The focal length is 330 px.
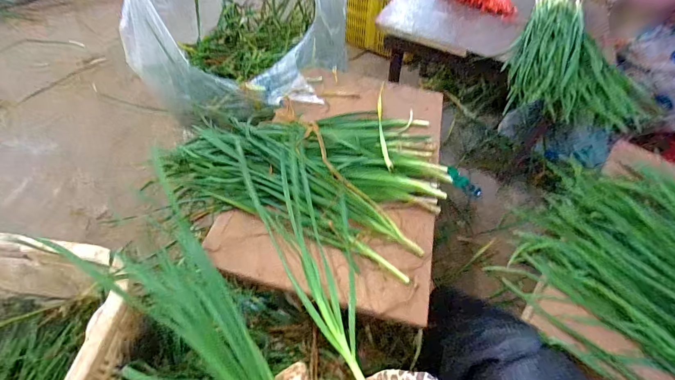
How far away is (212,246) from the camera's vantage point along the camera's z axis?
488mm

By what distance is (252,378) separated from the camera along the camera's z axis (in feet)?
1.05

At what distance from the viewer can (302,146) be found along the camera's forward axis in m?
0.57

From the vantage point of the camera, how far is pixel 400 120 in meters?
0.69

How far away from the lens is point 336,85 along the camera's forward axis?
75.3 centimetres

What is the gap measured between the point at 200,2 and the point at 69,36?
0.90 meters

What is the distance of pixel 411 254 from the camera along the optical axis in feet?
1.68

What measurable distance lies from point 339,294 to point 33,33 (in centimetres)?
173.9

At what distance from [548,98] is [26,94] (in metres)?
1.67

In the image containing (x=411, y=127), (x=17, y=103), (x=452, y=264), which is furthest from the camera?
(x=17, y=103)

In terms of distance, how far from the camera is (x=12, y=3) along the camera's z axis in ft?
4.87

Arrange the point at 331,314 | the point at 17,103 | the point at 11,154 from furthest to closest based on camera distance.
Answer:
1. the point at 17,103
2. the point at 11,154
3. the point at 331,314

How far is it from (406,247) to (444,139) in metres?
0.85

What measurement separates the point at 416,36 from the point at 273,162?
0.54m

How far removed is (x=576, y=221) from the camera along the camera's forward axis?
19.12 inches

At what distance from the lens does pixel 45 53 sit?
1297 mm

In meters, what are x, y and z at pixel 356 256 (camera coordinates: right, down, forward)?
(0.030, 0.101, 0.495)

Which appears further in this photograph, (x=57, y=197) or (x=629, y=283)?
(x=57, y=197)

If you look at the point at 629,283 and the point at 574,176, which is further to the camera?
the point at 574,176

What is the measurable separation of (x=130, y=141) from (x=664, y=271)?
131.8 cm

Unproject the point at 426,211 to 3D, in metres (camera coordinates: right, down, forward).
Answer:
(0.153, 0.037, 0.562)

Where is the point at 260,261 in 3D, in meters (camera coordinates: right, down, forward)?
(-0.115, 0.106, 0.486)

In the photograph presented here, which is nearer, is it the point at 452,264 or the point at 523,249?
the point at 523,249
